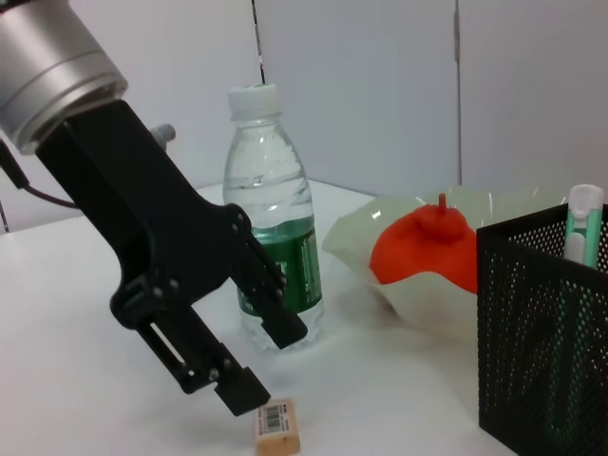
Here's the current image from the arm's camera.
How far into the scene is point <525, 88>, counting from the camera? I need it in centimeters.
roughly 52.2 cm

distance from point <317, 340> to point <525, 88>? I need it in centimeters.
roughly 30.0 cm

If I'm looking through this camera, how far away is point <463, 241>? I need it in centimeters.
roughly 42.0 cm

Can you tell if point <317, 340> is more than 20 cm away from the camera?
yes

